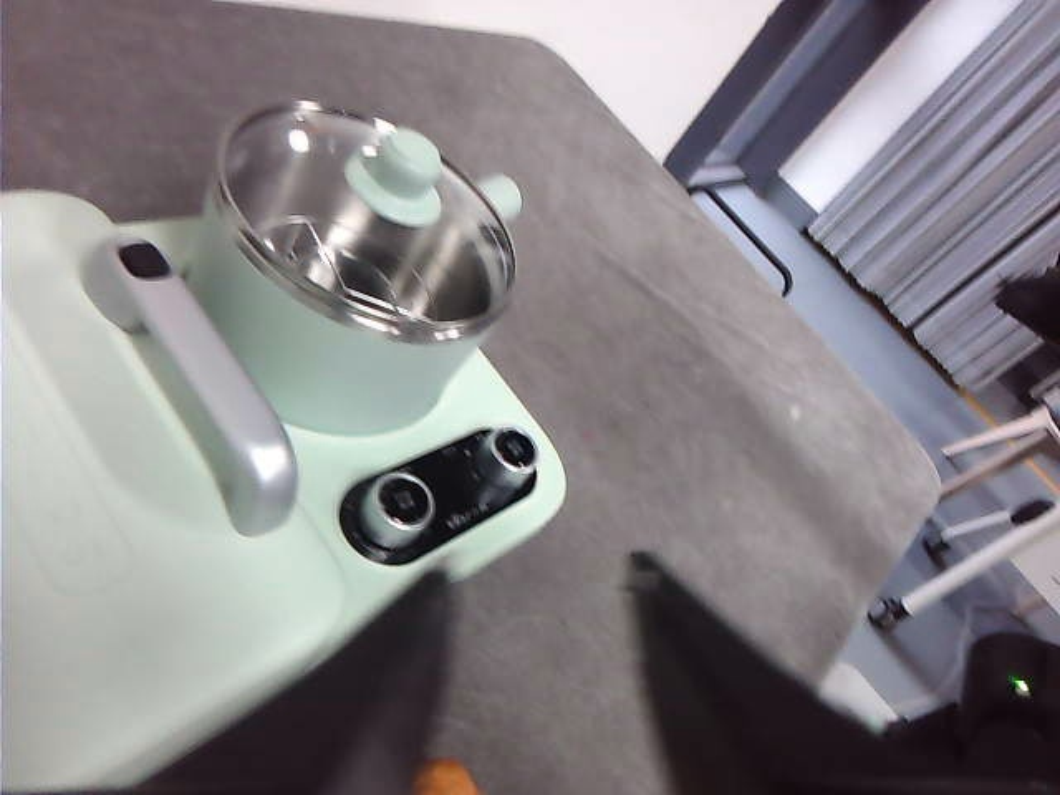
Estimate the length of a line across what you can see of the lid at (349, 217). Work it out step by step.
True span ~ 15.4 cm
Edges: (217, 181), (514, 262)
Apparent span = sqrt((514 - 217)**2 + (262 - 181)**2) = 308 px
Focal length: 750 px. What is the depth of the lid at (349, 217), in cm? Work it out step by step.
Depth = focal length * true span / apparent span = 750 * 15.4 / 308 = 37.5 cm
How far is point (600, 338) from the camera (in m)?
0.684
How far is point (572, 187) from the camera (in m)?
0.834
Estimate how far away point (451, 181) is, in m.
0.435
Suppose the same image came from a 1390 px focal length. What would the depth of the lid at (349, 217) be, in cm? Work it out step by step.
Depth = focal length * true span / apparent span = 1390 * 15.4 / 308 = 69.5 cm
